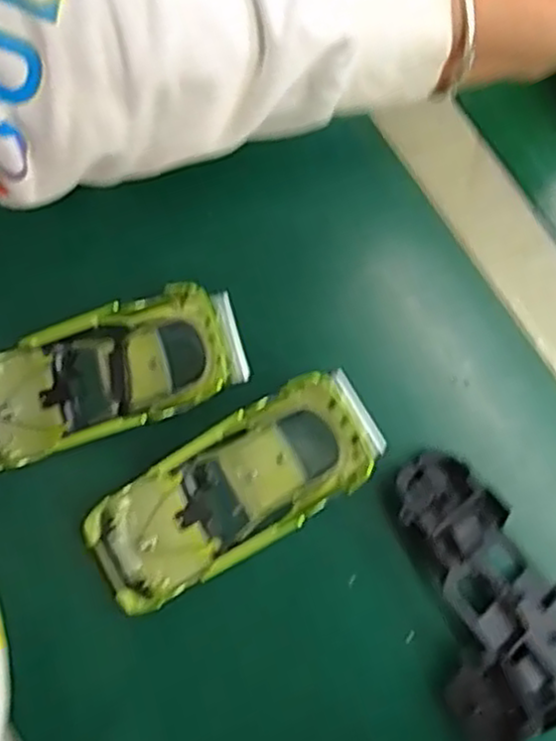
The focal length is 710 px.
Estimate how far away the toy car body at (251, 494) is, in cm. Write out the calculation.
Endpoints: (99, 570), (366, 411)
Actual span: about 13.9 cm
Span in pixels = sqrt((366 - 99)^2 + (570 - 411)^2) = 311 px
Depth = focal length * actual span / span in pixels = 710 * 13.9 / 311 = 31.7 cm
